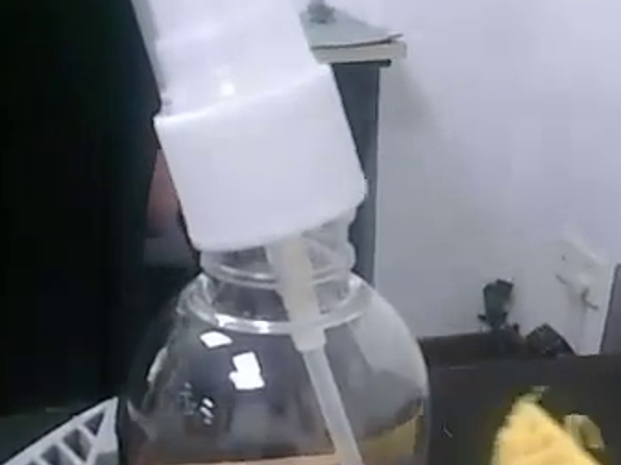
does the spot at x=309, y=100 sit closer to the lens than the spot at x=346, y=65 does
yes
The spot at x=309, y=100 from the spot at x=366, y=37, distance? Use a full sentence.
The distance from the spot at x=309, y=100 to the spot at x=366, y=37 is 139 cm.
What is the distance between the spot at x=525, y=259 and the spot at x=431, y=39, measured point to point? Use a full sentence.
distance from the spot at x=525, y=259 to the spot at x=431, y=39 is roughly 44 cm
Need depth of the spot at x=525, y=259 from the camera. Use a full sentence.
The spot at x=525, y=259 is at a depth of 159 cm.
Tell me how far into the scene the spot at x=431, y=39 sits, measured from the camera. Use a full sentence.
Relative to the camera, the spot at x=431, y=39 sits at a depth of 150 cm.
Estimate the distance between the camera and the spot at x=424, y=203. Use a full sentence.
Seen from the camera, the spot at x=424, y=203 lies at a depth of 159 cm.
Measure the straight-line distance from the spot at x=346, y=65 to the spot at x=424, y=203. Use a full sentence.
The distance separating the spot at x=346, y=65 and the spot at x=424, y=203 is roughly 33 cm.
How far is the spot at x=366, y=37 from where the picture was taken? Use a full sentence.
The estimated depth of the spot at x=366, y=37 from the camera is 146 cm.
